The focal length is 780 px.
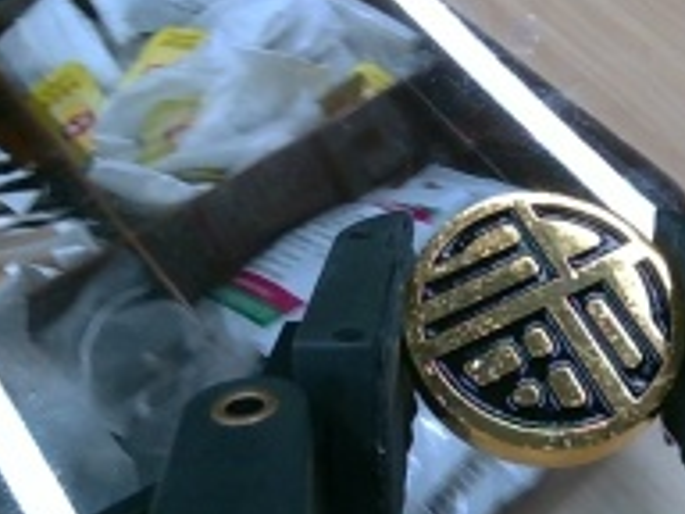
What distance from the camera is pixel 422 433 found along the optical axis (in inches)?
7.87

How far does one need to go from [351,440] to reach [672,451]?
0.197 metres

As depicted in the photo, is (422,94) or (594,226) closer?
(594,226)

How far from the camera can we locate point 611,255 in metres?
0.085

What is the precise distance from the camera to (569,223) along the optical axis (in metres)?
0.088

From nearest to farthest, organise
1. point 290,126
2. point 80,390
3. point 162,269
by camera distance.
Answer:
point 80,390 → point 162,269 → point 290,126

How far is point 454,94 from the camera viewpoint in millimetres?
277

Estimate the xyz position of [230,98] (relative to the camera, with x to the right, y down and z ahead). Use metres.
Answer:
(-0.036, -0.052, 0.261)

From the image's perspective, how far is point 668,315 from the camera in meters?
0.080

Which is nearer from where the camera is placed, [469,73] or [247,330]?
[247,330]

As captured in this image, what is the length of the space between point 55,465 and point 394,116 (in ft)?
0.482

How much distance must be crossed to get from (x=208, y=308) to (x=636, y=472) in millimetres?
138

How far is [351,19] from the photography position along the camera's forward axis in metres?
0.282

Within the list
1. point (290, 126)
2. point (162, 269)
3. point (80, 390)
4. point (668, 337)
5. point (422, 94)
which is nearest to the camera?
point (668, 337)

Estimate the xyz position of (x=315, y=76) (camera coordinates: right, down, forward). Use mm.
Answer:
(-8, -62, 268)

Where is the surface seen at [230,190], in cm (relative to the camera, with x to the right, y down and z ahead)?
(-3.3, -2.0, 24.1)

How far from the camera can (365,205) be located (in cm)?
26.3

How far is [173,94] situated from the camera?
0.256 m

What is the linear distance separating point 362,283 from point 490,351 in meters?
0.015

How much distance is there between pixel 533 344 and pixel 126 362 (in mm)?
143

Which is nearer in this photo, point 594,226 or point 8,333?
point 594,226

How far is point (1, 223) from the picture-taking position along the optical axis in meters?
0.243

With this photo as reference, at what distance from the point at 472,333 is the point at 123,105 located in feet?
0.643
